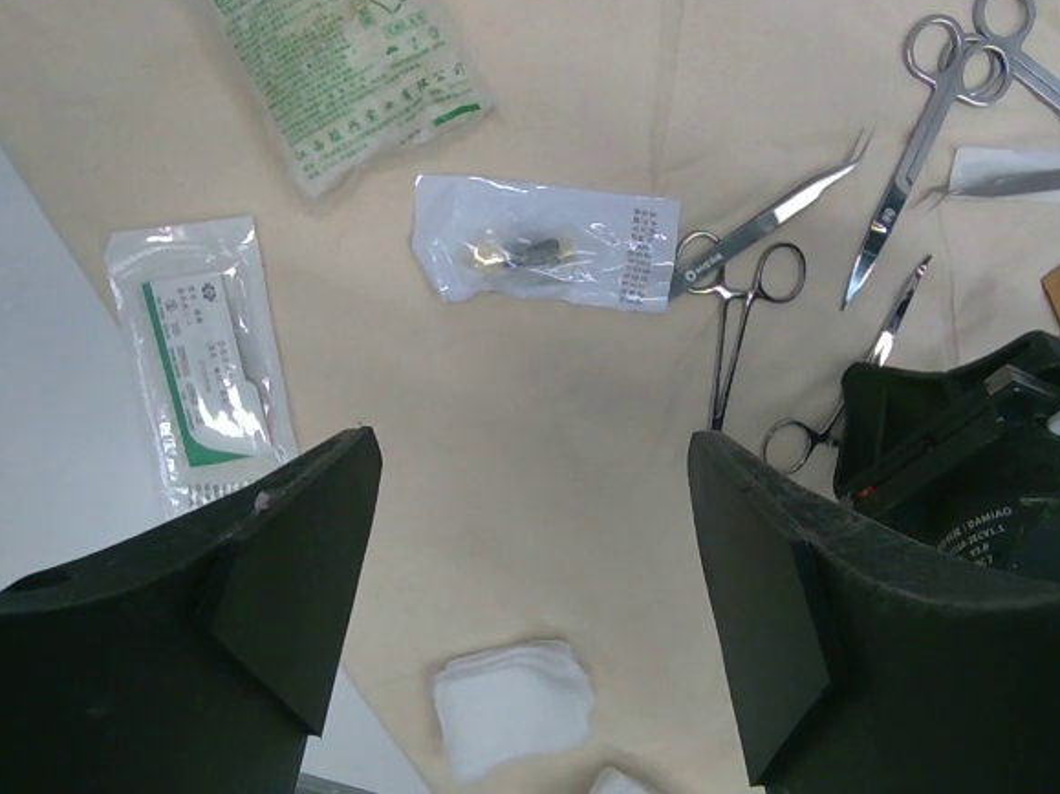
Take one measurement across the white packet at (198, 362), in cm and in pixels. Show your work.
True size ≈ 5.8 cm
Edge pixels: (138, 376), (276, 345)
Apparent size = sqrt((276 - 138)^2 + (376 - 345)^2) = 141 px
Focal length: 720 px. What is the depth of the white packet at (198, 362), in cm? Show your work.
Depth = focal length * true size / apparent size = 720 * 5.8 / 141 = 29.6 cm
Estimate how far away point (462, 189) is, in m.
0.302
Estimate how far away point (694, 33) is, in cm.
30.6
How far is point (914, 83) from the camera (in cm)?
32.2
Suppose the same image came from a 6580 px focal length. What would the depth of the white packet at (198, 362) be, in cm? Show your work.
Depth = focal length * true size / apparent size = 6580 * 5.8 / 141 = 270.7 cm
